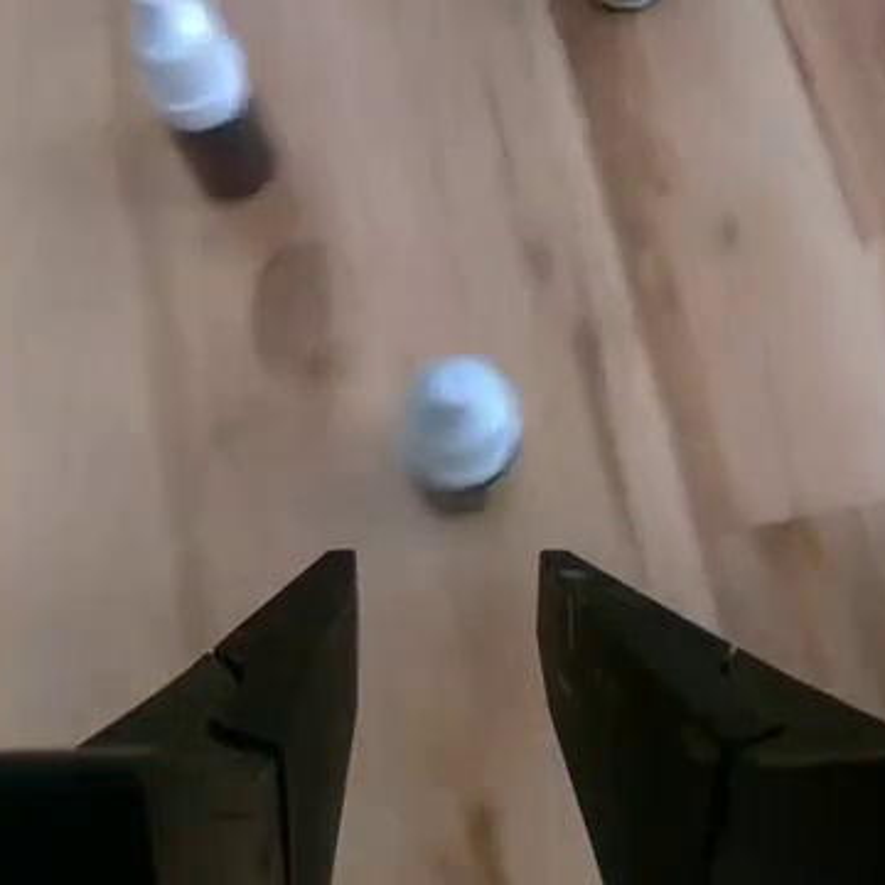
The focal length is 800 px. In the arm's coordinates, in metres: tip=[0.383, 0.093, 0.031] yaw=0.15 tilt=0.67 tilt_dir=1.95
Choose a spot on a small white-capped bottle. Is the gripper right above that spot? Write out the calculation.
Small white-capped bottle: at (460, 426)
Where the gripper would land: (472, 604)
Gap right in the picture ≈ 0.002 m
Gap up in the picture ≈ 0.020 m
Picture right, in the arm's axes = (cos(yaw), sin(yaw)) = (cos(0.15), sin(0.15)) = (0.989, 0.149)
Picture up, in the arm's axes = (-sin(yaw), cos(yaw)) = (-0.149, 0.989)
Move = gap right × picture right + gap up × picture up = 0.002 × (0.989, 0.149) + 0.020 × (-0.149, 0.989) = (-0.001, 0.020) m
Target = tip + move = (0.383, 0.093) + (-0.001, 0.020) = (0.382, 0.113) m
Distance to move = √((-0.001)² + 0.020²) = 0.02002 m
Lined up (within 0.02 m)? 0.02002 ≥ 0.02, so no
